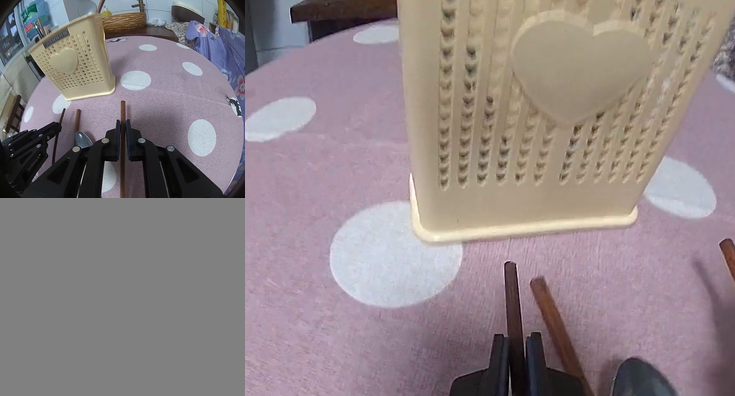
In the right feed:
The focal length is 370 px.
(1) What's the depth to the cream utensil holder located at (565, 86)?
1. 136 millimeters
2. 89 millimeters
Solution: 1.
(2) What's the depth to pixel (287, 68)?
1. 1511 millimeters
2. 927 millimeters
3. 569 millimeters
4. 349 millimeters
Solution: 4.
(3) What's the depth to pixel (669, 24)?
1. 237 millimeters
2. 121 millimeters
3. 62 millimeters
4. 32 millimeters
Solution: 2.
(4) What's the depth to pixel (456, 296)?
1. 245 millimeters
2. 167 millimeters
Solution: 2.
(5) What's the depth to pixel (447, 208)?
1. 178 millimeters
2. 303 millimeters
Solution: 1.
